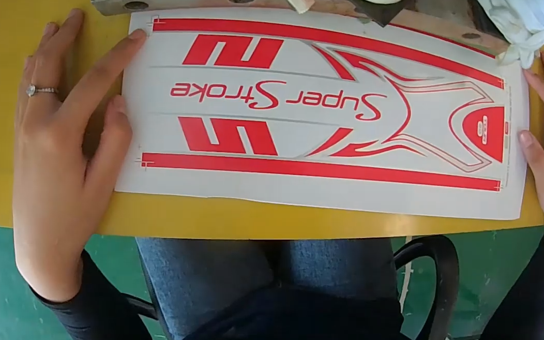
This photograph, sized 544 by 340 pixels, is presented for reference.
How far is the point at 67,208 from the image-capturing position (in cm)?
14.5

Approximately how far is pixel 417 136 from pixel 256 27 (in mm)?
127

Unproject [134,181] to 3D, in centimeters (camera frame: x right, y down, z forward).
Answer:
(-8.3, 0.6, 17.9)

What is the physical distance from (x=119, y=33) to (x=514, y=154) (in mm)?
318

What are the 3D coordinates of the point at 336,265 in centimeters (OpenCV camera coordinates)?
(9.0, 12.9, 41.3)

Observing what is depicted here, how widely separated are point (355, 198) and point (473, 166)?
0.104 meters

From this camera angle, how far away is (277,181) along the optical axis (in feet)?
0.628

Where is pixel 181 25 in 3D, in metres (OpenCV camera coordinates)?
(-0.054, -0.092, 0.178)

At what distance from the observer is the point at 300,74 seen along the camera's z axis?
0.189 metres

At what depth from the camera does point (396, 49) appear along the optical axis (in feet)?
0.641

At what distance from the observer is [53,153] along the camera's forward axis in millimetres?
136

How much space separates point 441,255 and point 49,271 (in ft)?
1.601

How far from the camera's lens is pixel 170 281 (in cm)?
41.2

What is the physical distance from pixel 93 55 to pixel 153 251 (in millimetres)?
306

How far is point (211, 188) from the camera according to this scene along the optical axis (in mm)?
185

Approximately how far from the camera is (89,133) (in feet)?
0.536

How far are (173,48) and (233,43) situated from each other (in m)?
0.037

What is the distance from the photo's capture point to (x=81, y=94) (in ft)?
0.479
